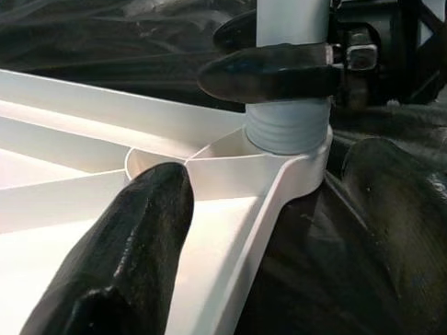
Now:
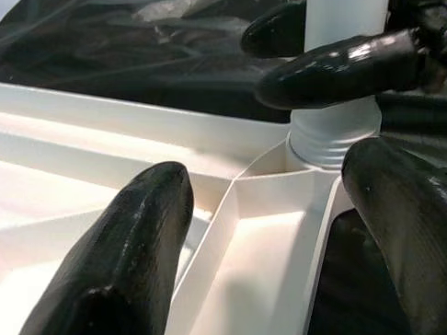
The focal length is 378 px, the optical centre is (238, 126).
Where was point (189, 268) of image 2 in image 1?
hidden
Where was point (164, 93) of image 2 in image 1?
[137, 83]
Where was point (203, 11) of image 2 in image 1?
[188, 9]
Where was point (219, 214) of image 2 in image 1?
hidden
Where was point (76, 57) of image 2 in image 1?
[57, 46]
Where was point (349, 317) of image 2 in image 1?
[286, 296]
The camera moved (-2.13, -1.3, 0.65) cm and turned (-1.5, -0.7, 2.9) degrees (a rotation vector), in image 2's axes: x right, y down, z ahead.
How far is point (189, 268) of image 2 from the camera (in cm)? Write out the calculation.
Match in image 1: hidden, so can't triangulate
Depth ≈ 15.7 cm
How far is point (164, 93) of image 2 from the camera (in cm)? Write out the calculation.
Match in image 1: (137, 83)
Lens distortion: small
Corrected for the turn = (137, 83) rotated by (1.5, 0.7, -2.9) degrees = (139, 78)
Disparity in x = 139 - 164 = -25 px
Pixels from centre = 139 - 238 = -99 px
Depth = (focal length * move right - pixels from centre * move ahead) / disparity = (378 * (-2.13) - (-99) * 0.65) / (-25) = (-805.14 - (-64.35)) / (-25) = -740.79 / (-25) = 29.6 cm
